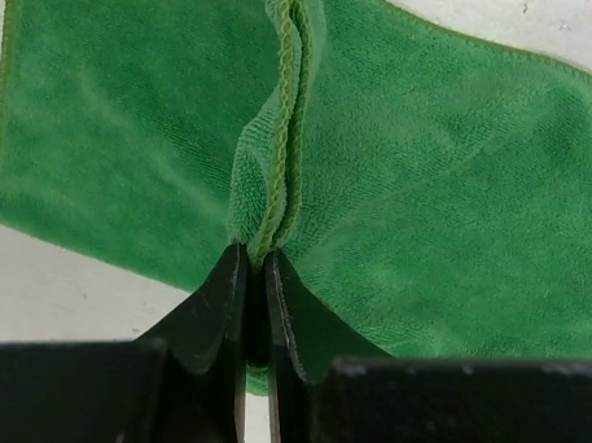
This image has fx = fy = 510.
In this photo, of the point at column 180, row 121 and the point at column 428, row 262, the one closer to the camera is the point at column 180, row 121.
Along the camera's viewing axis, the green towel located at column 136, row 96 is 206 mm out.
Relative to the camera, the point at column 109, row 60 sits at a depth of 199 mm.
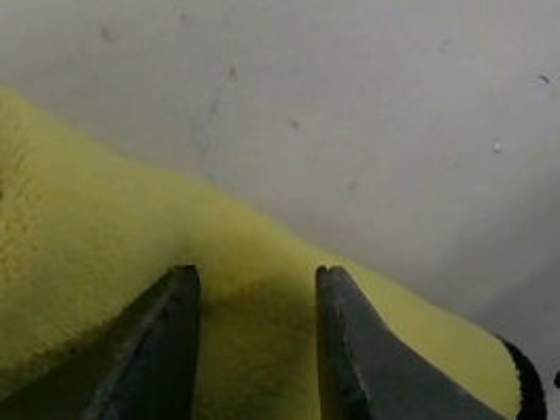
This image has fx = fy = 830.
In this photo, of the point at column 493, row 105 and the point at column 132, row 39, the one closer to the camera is the point at column 132, row 39.
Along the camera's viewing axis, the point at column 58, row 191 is 126 mm out.
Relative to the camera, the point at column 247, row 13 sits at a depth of 178 mm.
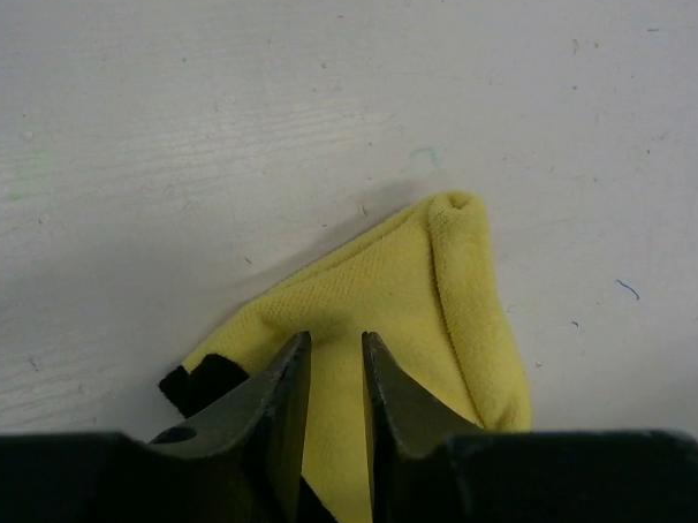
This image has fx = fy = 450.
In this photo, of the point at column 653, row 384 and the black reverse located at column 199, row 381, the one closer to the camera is the black reverse located at column 199, row 381.
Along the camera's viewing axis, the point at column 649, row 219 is 251 mm out.
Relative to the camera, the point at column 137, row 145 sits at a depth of 148 mm.
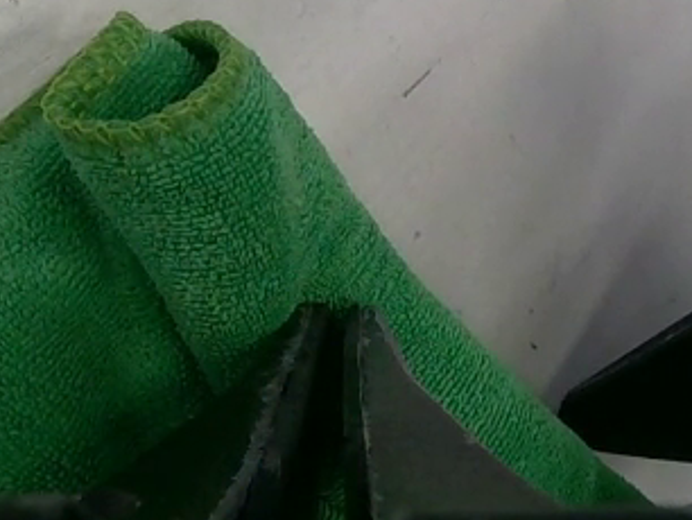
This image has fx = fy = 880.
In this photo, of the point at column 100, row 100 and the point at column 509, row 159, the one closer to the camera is the point at column 100, row 100.
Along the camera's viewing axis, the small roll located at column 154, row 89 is 129 mm out.
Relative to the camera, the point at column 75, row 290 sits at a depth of 142 mm.
